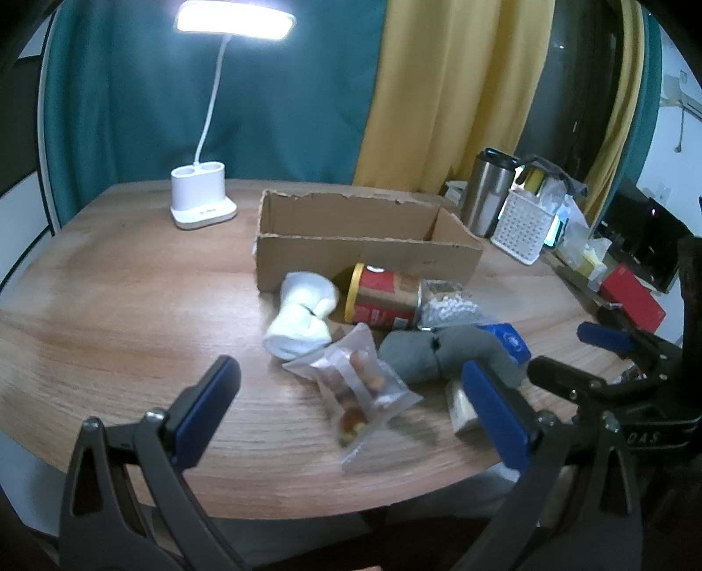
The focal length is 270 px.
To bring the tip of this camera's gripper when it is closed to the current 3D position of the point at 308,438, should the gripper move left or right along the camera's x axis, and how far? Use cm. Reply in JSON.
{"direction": "left", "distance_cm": 3.0}

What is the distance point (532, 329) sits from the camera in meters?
0.294

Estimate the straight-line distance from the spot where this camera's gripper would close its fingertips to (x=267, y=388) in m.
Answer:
0.096

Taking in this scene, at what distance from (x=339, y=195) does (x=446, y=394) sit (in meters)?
0.265

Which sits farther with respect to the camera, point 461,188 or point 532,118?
point 532,118

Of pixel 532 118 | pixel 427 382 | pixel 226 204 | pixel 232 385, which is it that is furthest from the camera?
pixel 532 118

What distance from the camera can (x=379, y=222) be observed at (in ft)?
1.221

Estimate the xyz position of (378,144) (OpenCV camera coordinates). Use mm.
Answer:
(59, -306, 528)

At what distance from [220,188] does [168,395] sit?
0.329 metres

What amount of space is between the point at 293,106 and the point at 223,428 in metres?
0.535

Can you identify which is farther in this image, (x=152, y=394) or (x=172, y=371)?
(x=172, y=371)

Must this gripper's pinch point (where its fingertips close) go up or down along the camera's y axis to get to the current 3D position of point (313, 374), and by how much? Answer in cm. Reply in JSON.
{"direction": "down", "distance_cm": 2.8}

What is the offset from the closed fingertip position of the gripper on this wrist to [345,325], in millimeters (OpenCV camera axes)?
(-5, 3, 124)

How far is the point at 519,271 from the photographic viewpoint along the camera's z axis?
0.412 m

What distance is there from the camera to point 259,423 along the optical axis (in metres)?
0.164

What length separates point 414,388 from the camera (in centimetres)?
21.0

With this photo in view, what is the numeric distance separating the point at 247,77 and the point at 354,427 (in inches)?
22.36

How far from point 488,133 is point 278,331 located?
68.5cm

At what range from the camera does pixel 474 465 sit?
157 mm

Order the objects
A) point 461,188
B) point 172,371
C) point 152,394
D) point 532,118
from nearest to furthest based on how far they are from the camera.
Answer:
point 152,394, point 172,371, point 461,188, point 532,118

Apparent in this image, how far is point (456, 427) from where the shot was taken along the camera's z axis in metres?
0.181

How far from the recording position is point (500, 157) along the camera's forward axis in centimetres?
41.2

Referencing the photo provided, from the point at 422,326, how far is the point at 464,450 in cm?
11.5

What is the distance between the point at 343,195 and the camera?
33.7cm

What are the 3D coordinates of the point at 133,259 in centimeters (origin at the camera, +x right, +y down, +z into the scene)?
(-28.1, -3.3, 26.2)

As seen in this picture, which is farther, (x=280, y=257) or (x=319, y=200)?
(x=319, y=200)

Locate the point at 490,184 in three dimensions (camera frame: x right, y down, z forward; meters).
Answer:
(0.257, -0.186, 0.423)
